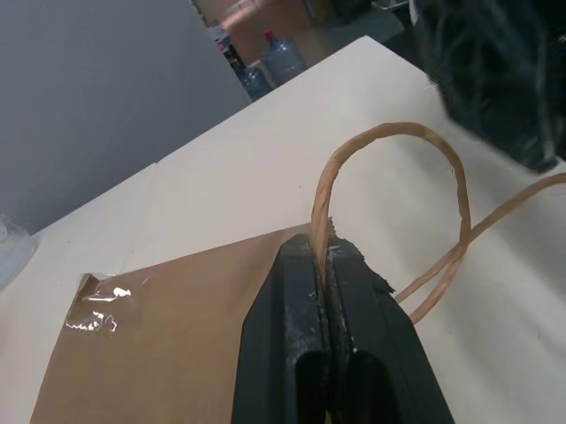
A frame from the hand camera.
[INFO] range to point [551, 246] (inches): 6.7
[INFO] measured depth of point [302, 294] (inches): 2.7
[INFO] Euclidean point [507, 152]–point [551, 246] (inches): 5.4
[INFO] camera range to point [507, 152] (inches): 2.7
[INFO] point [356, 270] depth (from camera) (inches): 2.9
